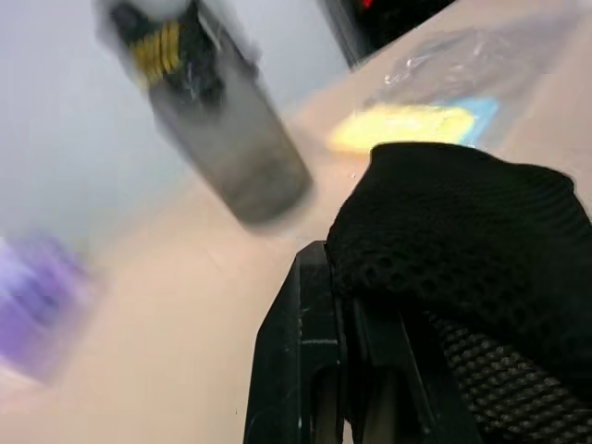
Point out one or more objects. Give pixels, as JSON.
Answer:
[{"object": "mesh pouch", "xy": [480, 277]}]

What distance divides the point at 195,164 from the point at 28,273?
0.230 metres

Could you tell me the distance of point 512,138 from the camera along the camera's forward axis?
0.862 ft

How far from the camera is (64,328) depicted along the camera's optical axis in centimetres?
32.0

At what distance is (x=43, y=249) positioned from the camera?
15.04 inches

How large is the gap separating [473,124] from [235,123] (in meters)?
0.183

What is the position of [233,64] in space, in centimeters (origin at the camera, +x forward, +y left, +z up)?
(25.9, 4.4, 11.4)

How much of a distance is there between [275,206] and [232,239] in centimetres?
4.7

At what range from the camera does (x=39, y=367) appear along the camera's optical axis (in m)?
0.294

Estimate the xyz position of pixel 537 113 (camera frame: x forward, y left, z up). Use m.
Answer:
(0.271, -0.183, 0.083)

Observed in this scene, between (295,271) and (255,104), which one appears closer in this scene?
(295,271)

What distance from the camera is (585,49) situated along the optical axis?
0.304 m

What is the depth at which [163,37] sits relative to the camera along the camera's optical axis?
234mm

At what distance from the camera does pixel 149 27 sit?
0.229m

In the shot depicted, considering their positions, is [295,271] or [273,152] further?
[273,152]

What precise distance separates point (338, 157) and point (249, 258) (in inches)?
5.17

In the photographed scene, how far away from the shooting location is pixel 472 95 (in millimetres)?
320

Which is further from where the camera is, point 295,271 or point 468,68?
point 468,68
